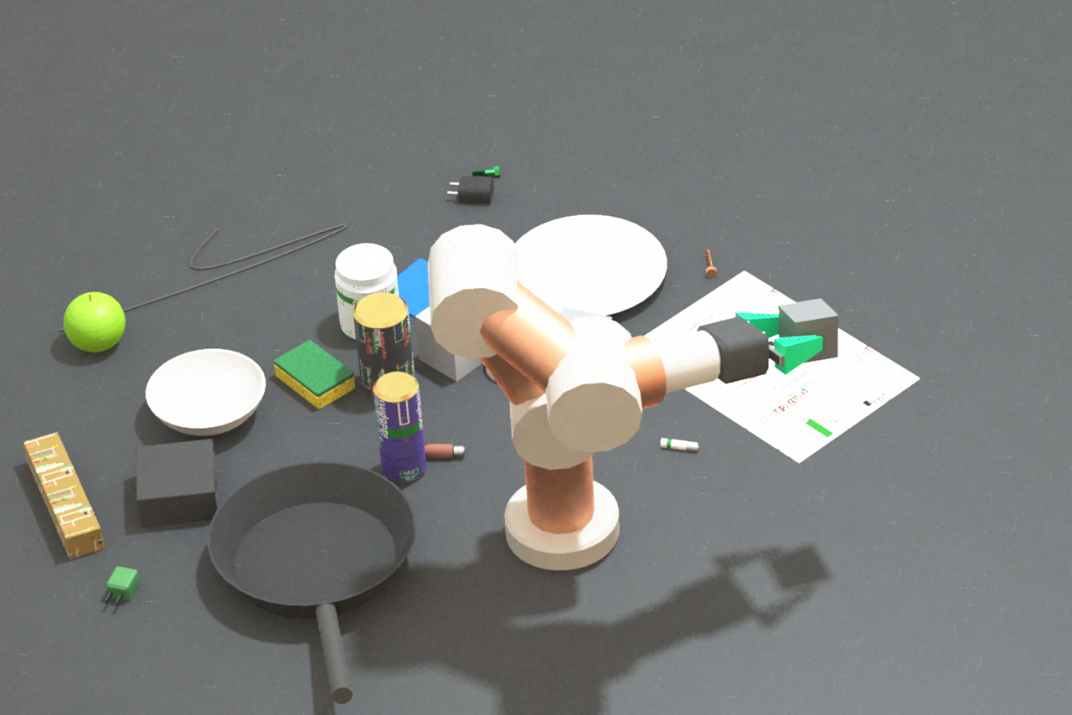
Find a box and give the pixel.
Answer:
(64, 496)

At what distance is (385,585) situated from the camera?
3968mm

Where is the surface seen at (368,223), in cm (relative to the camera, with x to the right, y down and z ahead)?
(-21.5, -17.3, 449.0)

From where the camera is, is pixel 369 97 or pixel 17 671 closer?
pixel 17 671

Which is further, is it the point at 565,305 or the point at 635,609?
the point at 565,305

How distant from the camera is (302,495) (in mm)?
4083

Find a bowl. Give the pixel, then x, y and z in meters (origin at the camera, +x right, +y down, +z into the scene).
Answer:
(206, 391), at (-0.402, 0.041, 4.247)

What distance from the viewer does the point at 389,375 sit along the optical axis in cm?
405.4

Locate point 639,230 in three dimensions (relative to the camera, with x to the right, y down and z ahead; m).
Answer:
(0.131, -0.161, 4.422)

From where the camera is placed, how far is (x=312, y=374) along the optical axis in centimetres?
422.8

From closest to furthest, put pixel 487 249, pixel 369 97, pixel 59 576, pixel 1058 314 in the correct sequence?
pixel 487 249 < pixel 59 576 < pixel 1058 314 < pixel 369 97

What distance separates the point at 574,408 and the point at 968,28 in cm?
129.3

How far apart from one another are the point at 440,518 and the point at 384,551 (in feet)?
0.278

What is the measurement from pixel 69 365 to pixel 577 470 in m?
0.738

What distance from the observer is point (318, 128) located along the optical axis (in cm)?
465.1

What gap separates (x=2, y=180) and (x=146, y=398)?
556 mm

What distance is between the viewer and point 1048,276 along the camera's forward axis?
434.0cm

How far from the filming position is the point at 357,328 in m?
4.167

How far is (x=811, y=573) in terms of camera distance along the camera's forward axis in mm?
3960
